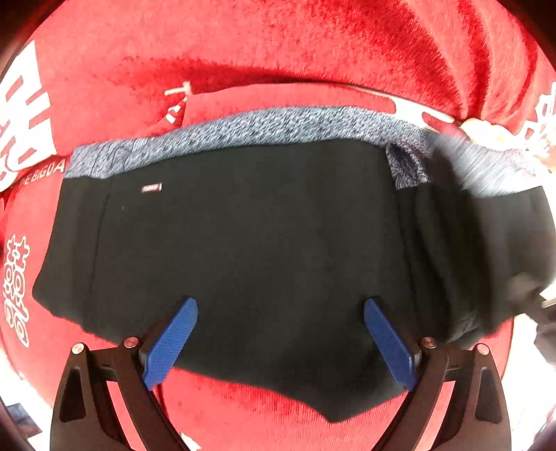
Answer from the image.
more distant: the spot at (145,94) or the spot at (132,252) ... the spot at (145,94)
distance between the spot at (237,254) and the spot at (229,144) ... 0.092 m
the spot at (229,144) depth estimate ... 0.163 m
Distance (the spot at (120,254), the spot at (132,252)) ... 0.017 m
dist the spot at (219,238) to the spot at (145,94) ... 0.206 m
depth of the spot at (155,330) ... 0.076 m
viewer distance to the spot at (219,238) ... 0.149 m
